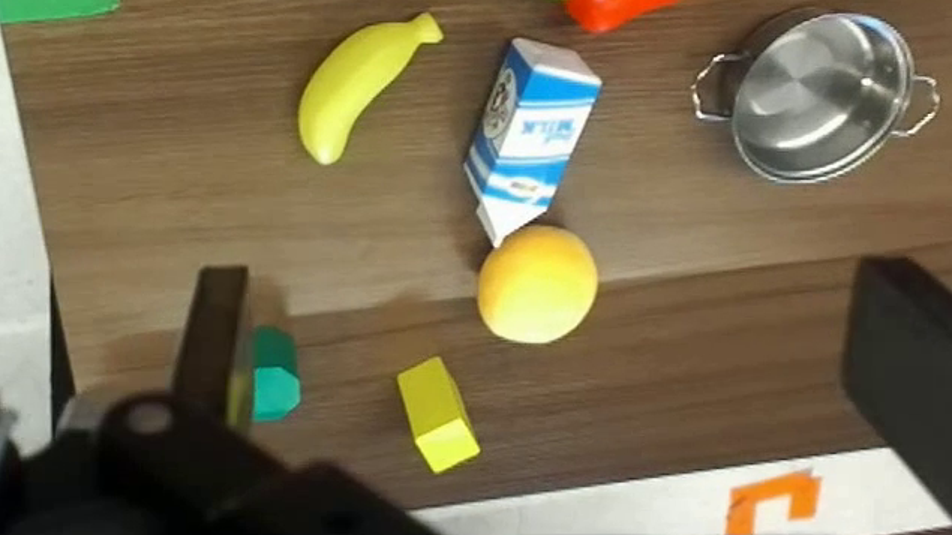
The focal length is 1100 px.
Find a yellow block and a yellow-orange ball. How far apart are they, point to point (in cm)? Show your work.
Yellow block: at (437, 412), depth: about 67.2 cm
Yellow-orange ball: at (537, 288), depth: about 64.2 cm
Offset in the image plane: about 9.7 cm
Depth offset = 67.2 - 64.2 = 3.0 cm
Distance = sqrt(offset in the image plane^2 + depth offset^2) = sqrt(9.7^2 + 3.0^2) = 10.2 cm
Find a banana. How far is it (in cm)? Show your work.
Location: (365, 83)
Opposite edges: (301, 144), (409, 19)
Apparent span = sqrt((409 - 301)^2 + (144 - 19)^2) = 165 px
Actual span: about 8.7 cm
Depth = focal length * actual span / apparent span = 1100 * 8.7 / 165 = 58.0 cm
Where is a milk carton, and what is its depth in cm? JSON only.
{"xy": [534, 135], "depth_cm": 58.7}
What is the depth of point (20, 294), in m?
1.509
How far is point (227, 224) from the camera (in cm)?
62.4
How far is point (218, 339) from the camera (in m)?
0.135
